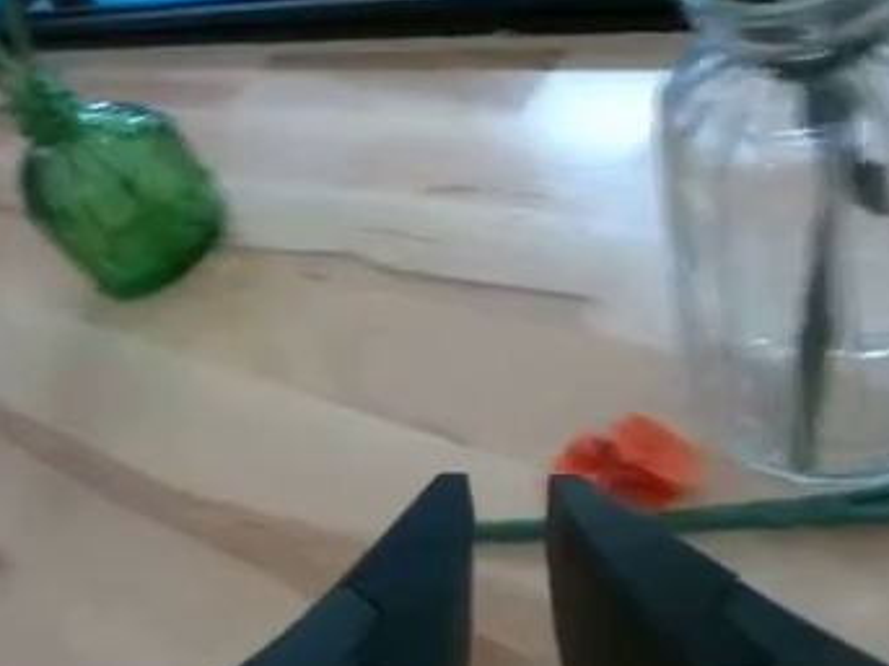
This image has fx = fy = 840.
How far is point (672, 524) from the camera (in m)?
0.190
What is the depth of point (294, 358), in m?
0.277
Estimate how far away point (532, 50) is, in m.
0.338
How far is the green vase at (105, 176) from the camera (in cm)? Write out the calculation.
True span ≈ 6.2 cm
Edges: (47, 231), (168, 118)
Apparent span = √((168 − 47)² + (231 − 118)²) = 166 px
Depth = focal length × true span / apparent span = 840 × 6.2 / 166 = 31.4 cm
